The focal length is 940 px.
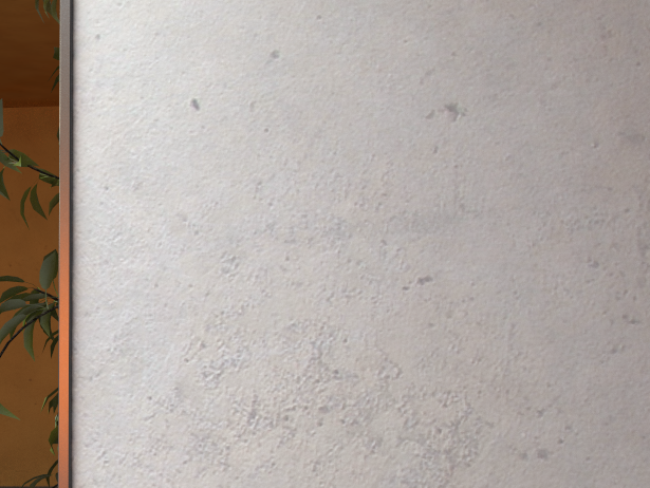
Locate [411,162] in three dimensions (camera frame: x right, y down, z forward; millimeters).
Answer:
(143, -136, 1553)

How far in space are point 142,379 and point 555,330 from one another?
682mm

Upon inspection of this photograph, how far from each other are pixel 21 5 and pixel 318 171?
390 centimetres

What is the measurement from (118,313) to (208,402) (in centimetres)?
21

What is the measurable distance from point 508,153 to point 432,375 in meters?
0.38

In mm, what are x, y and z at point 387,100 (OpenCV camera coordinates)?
(104, -238, 1560)

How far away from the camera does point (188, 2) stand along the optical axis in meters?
1.59

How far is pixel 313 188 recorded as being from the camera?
1.56 metres

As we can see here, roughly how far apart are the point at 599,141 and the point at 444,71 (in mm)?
277

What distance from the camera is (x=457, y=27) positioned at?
5.12 feet

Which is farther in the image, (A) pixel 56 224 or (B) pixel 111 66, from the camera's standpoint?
(A) pixel 56 224

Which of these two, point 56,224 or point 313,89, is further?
point 56,224

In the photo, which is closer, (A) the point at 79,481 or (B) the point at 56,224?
(A) the point at 79,481

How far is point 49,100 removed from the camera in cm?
725

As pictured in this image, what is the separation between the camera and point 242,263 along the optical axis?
1558 millimetres

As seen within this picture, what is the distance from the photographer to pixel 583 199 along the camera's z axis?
5.03 ft

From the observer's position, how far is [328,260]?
1.55 m

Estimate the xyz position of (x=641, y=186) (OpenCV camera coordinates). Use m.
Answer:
(0.51, -0.09, 1.53)

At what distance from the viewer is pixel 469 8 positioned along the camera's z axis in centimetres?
156

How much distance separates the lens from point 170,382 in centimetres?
155

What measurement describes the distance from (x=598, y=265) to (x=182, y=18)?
81cm
